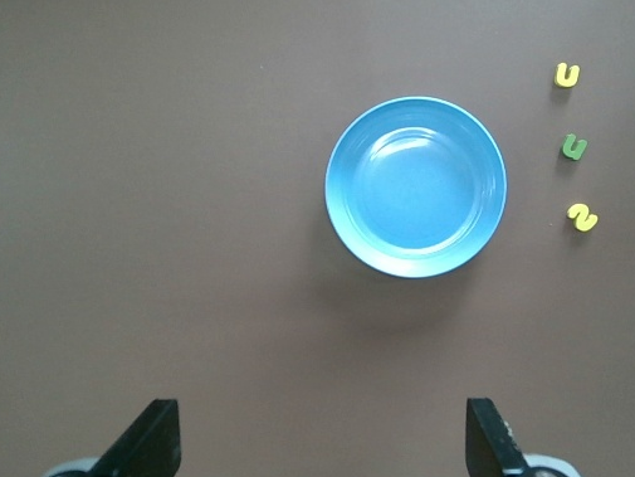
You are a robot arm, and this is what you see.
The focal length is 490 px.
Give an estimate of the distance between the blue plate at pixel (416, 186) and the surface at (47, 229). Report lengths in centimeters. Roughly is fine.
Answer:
I'd say 44 cm.
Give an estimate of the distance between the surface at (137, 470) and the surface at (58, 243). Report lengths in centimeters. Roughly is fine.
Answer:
I'd say 54 cm.
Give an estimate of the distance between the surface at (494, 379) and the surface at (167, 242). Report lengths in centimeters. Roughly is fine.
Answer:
I'd say 42 cm.
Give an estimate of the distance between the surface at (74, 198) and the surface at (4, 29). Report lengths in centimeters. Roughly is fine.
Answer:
I'd say 20 cm.
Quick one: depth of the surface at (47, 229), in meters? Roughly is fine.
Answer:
Maybe 0.60 m.
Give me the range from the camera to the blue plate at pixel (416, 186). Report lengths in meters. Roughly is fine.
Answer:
Its depth is about 0.54 m.
